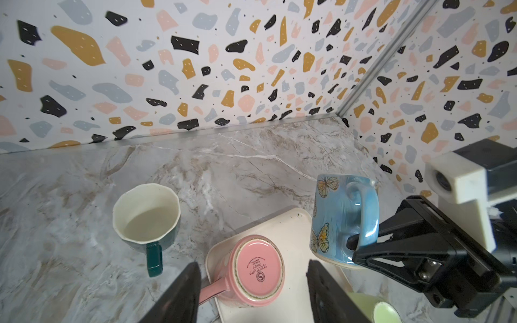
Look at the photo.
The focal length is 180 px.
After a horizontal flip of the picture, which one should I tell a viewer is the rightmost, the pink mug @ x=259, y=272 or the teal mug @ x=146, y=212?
The teal mug.

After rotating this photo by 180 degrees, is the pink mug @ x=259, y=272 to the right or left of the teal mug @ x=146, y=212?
Left.

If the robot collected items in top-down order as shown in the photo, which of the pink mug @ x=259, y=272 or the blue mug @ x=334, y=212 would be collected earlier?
The blue mug.

